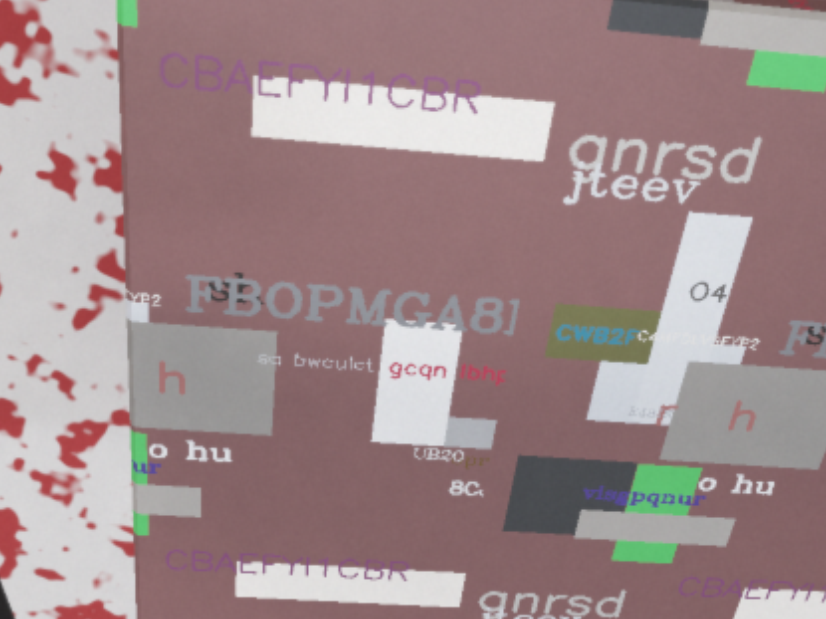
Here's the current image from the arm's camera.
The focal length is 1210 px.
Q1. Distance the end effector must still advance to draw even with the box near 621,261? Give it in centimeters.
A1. Approx. 5.8 centimeters.

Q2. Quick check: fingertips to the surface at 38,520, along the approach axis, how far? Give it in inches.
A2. Approx. 4.3 inches.

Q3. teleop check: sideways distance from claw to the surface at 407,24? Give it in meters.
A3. 0.015 meters to the left.

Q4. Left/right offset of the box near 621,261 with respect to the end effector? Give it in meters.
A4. 0.013 meters to the right.

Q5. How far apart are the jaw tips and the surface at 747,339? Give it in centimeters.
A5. Approx. 6.8 centimeters.

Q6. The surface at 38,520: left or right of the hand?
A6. Left.

